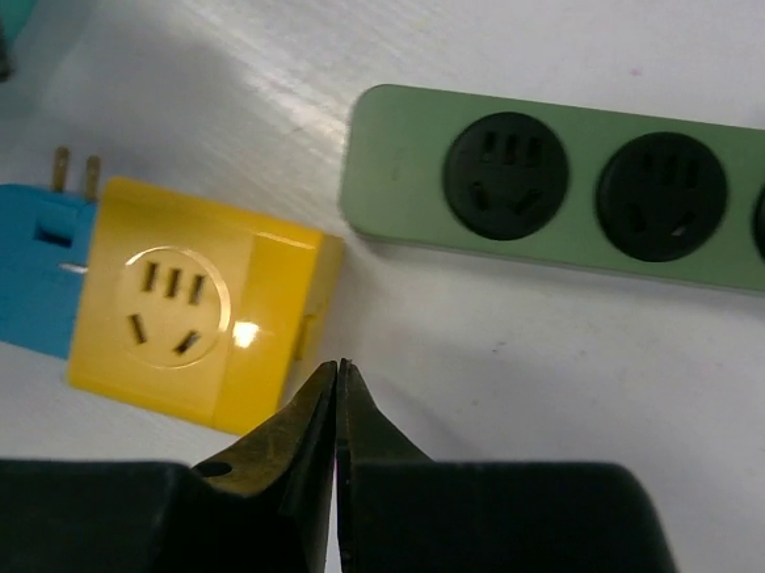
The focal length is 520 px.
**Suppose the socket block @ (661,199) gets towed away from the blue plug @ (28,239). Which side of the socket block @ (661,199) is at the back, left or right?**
Left

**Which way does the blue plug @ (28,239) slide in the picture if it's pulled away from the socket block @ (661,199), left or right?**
Left

